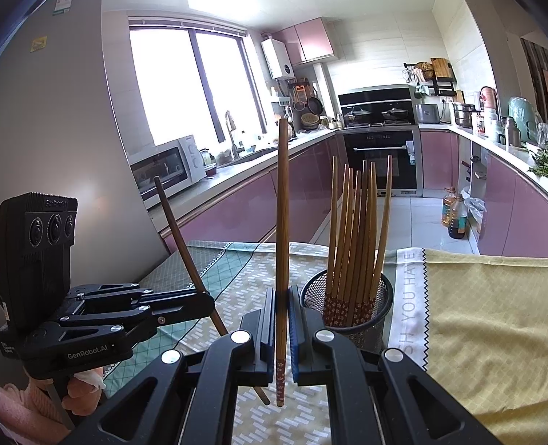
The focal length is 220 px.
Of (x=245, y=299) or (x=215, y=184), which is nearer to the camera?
(x=245, y=299)

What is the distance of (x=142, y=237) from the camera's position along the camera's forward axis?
1.797 feet

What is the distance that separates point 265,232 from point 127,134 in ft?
3.238

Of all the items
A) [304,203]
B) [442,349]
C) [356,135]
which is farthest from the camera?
[356,135]

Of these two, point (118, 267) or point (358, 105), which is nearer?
point (118, 267)

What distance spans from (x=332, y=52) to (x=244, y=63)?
0.997 meters

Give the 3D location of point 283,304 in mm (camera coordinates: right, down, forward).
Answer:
(5, 41, 107)

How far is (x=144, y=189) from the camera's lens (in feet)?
2.699

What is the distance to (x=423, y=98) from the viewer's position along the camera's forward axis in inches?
73.22

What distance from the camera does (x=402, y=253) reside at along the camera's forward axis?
336 mm

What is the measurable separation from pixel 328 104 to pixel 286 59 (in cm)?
78.3

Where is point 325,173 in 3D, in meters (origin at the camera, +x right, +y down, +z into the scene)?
(0.464, -0.457, 1.980)

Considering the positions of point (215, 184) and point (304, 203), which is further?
point (304, 203)

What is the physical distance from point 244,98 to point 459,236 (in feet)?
7.752

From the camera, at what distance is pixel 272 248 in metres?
0.468

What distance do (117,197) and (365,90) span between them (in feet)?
8.682

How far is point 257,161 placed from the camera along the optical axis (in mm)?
1217

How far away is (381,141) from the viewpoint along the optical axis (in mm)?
1991

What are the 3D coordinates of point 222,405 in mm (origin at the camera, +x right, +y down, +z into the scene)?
(-15, 49, 44)

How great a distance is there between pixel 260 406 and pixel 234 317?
0.517 ft

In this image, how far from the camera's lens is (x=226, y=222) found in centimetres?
94.4

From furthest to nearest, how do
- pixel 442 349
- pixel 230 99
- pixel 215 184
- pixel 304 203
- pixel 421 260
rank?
pixel 230 99, pixel 304 203, pixel 215 184, pixel 421 260, pixel 442 349

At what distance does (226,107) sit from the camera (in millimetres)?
1873
